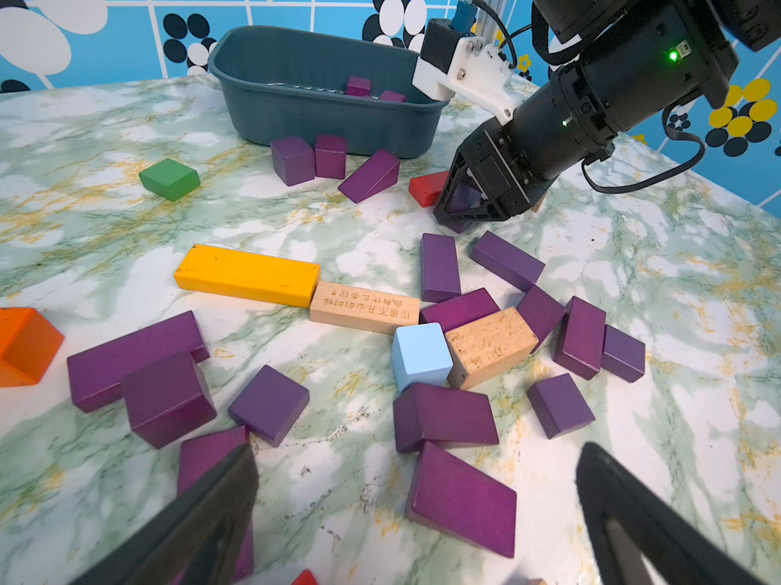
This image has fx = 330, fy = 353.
Is pulling the long purple bar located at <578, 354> to the right in the photo a way to move it away from the light-blue cube located at <421, 358>?
yes
If a scanner read the photo column by column starting from the right, which would it reach first: the light-blue cube located at <421, 358> or the long purple bar?
the long purple bar
